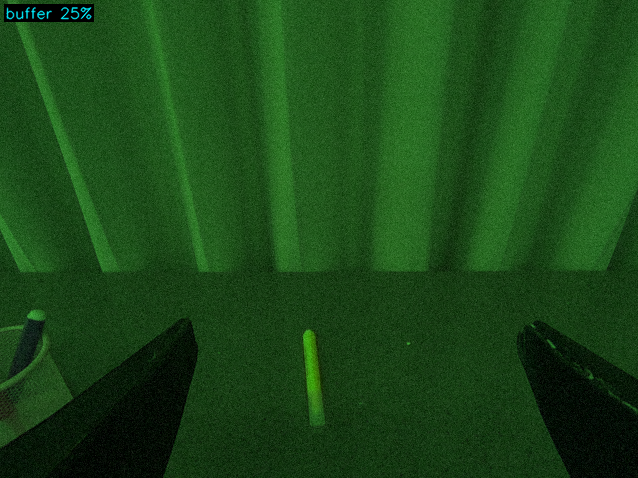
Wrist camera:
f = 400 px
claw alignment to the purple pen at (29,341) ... 0.276 m to the left and 0.189 m down
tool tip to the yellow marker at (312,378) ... 0.368 m
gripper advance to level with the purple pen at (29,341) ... 0.191 m
